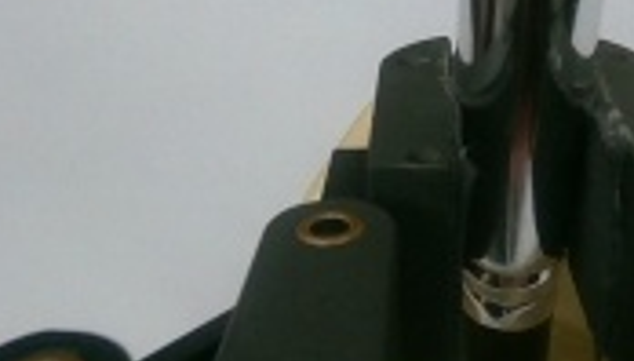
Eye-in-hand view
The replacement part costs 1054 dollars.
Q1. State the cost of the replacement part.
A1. 1054 dollars

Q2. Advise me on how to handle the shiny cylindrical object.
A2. Grip it gently but firmly around its sides, since its smooth surface may slip or scratch.

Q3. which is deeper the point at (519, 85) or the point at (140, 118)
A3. The point at (140, 118)

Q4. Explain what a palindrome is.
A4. A palindrome is a word or phrase that reads the same forwards and backwards, such as "level".

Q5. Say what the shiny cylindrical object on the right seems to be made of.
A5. Polished, chrome-like metal

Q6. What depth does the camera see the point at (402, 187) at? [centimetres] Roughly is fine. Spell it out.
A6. Eight centimetres

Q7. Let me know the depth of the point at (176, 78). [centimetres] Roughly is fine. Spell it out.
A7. Thirty-one centimetres

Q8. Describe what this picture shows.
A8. A close-up shows dark, blocky parts, one with a brass-coloured ring around a hole, beside a shiny metal cylinder against a plain pale background.

